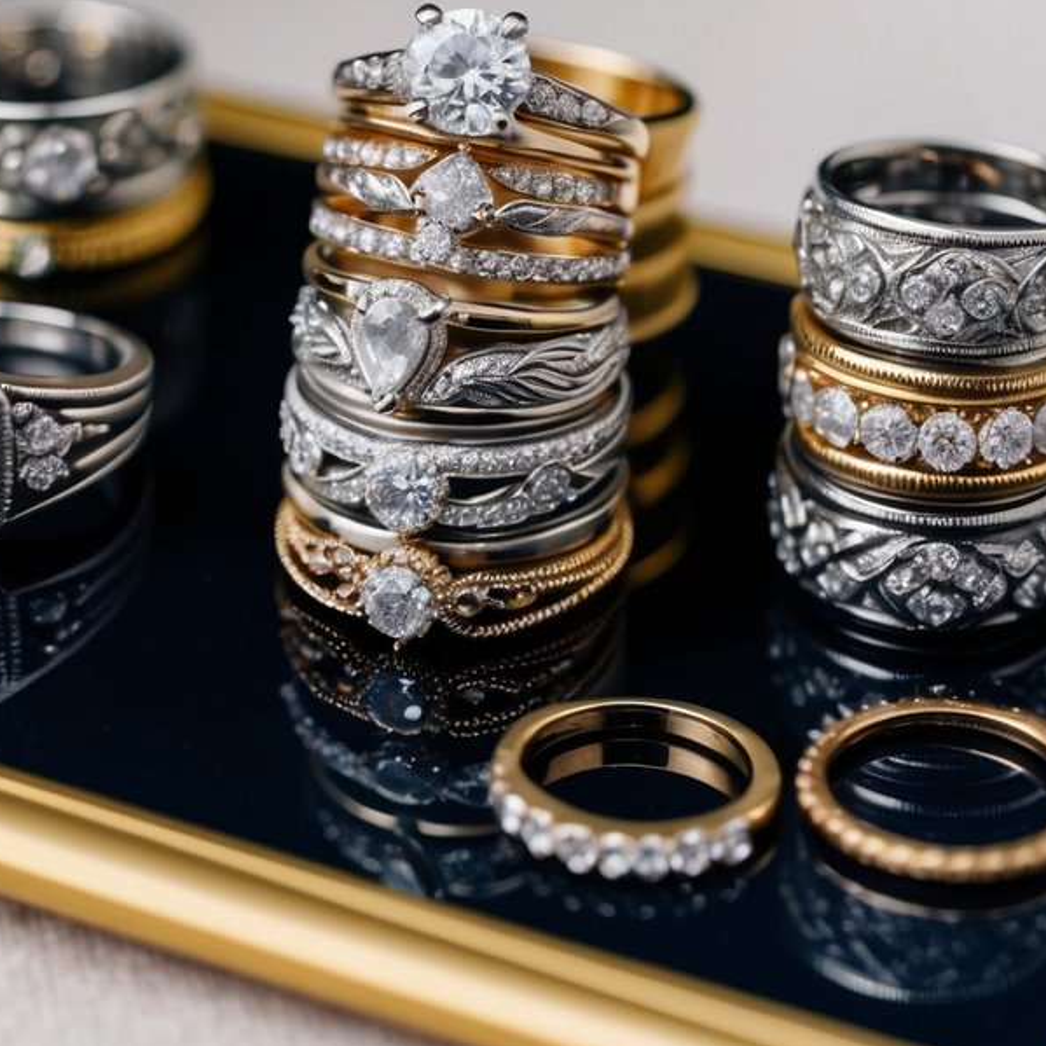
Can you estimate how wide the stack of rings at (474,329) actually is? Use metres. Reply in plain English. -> Measured across, the stack of rings at (474,329) comes to 0.021 m.
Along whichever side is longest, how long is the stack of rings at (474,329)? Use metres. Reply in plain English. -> The object referred to as the stack of rings at (474,329) is roughly 0.039 m long.
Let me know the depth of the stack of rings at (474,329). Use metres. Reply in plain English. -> The camera is separated from the stack of rings at (474,329) by 0.245 m.
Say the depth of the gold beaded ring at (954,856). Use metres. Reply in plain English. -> The gold beaded ring at (954,856) appears at a camera distance of 0.224 m.
